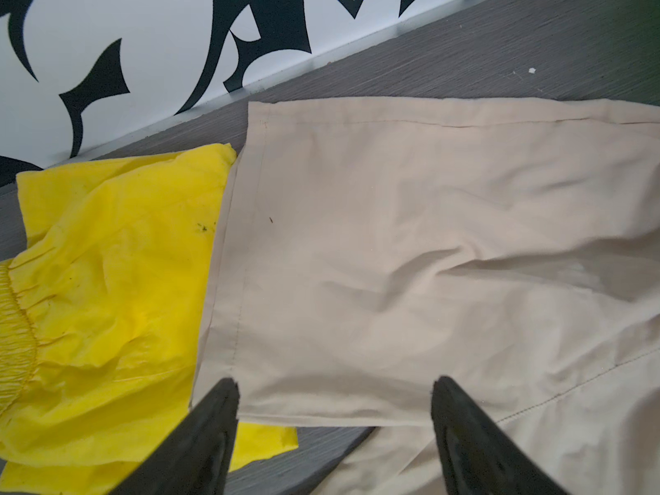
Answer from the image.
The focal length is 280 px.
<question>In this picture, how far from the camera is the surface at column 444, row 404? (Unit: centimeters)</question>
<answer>Approx. 8.9cm.</answer>
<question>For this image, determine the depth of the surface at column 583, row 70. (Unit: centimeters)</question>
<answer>Approx. 30.2cm.</answer>
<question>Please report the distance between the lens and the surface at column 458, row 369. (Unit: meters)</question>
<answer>Approx. 0.257m.</answer>
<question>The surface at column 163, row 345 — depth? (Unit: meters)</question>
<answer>Approx. 0.264m.</answer>
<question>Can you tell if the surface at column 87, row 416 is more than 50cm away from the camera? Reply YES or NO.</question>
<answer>NO.</answer>
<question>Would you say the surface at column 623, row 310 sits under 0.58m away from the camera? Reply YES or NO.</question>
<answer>YES.</answer>
